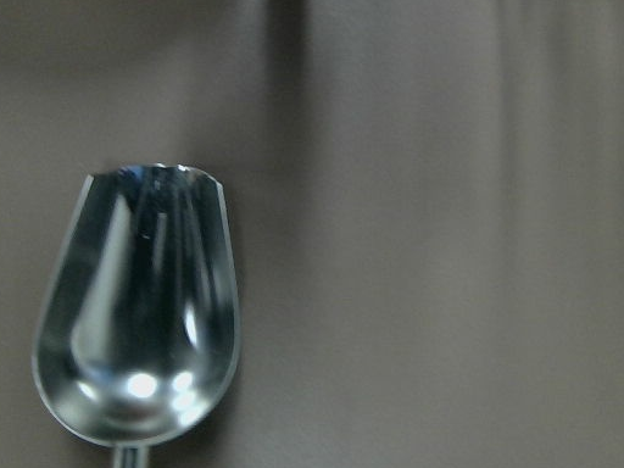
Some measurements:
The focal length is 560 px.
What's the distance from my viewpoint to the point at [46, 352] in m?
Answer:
0.277 m
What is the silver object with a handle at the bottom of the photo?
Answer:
A metal scoop
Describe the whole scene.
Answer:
A metal scoop lies on the left side of a plain greyish-brown surface, with its handle running off the bottom edge of the photo. The rest of the surface looks empty, with soft, blurry shadows near the top.
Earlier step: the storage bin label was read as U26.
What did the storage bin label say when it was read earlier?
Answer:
The storage bin label said U26.
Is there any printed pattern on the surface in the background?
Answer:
No, the surface looks plain, with only soft shading and shadows.
